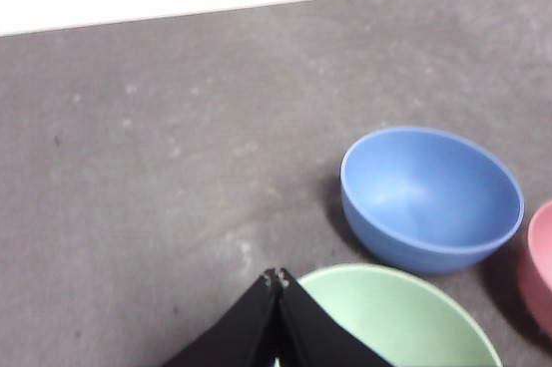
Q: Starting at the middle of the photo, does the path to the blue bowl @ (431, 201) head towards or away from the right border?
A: Towards.
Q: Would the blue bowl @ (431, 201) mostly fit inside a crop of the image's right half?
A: Yes.
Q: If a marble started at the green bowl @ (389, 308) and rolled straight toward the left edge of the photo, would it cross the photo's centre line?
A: Yes.
